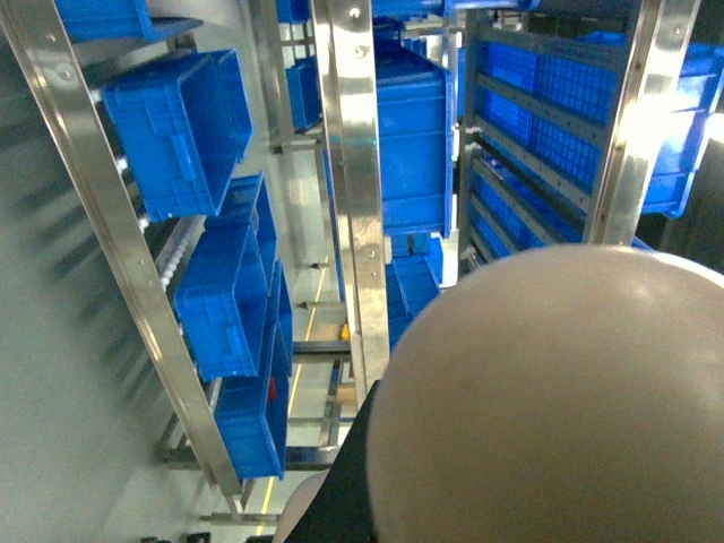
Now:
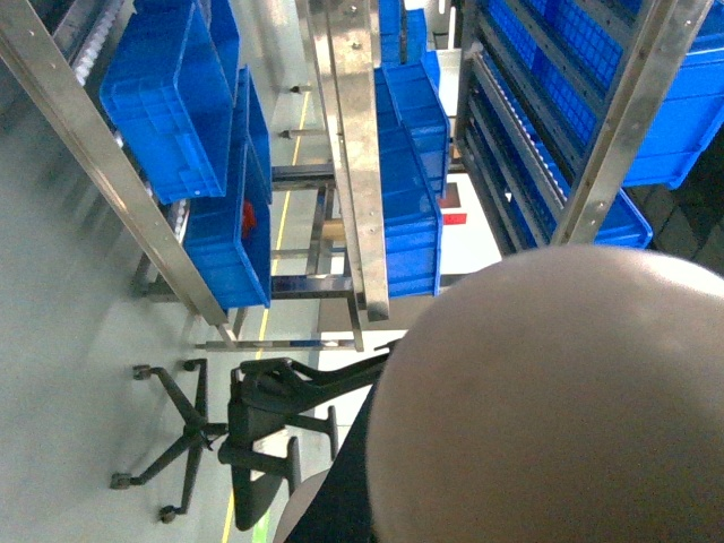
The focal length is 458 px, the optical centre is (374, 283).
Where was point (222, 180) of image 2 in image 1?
[256, 362]
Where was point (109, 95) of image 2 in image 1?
[181, 298]
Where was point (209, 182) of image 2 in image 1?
[246, 364]
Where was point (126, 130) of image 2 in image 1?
[187, 323]
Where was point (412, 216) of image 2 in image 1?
hidden
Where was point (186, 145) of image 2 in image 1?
[232, 335]
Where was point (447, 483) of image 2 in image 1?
on the gripper
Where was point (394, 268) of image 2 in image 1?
hidden
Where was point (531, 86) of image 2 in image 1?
hidden
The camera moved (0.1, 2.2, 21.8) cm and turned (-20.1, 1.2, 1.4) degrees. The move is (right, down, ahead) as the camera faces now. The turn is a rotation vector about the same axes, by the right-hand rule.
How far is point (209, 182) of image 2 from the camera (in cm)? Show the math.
Match in image 1: (246, 364)
Lens distortion: small
With the camera's turn undone = (246, 364) rotated by (20.1, -1.2, -1.4) degrees = (236, 205)
Shift in x = 236 - 209 = 27 px
Pixels from centre = 236 - 374 = -138 px
Depth = (focal length * move right - pixels from centre * move ahead) / shift = (458 * 0.1 - (-138) * 21.8) / 27 = (45.8 - (-3008.4)) / 27 = 3054.2 / 27 = 113.1 cm
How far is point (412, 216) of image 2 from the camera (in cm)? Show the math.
Match in image 1: hidden, so can't triangulate
Estimated depth ~ 118.4 cm
